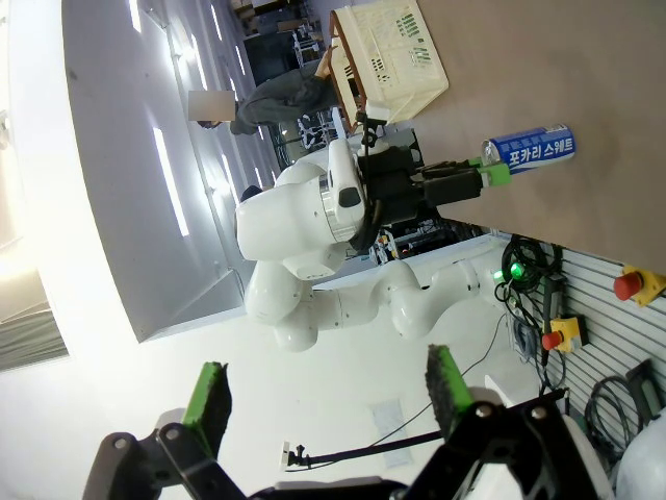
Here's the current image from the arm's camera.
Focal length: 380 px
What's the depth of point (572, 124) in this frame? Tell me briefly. 0.41m.
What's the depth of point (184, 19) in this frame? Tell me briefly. 4.28m.
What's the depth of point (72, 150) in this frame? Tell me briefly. 1.95m.
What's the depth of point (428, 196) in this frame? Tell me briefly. 0.40m.
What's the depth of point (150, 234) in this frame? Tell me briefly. 2.78m.
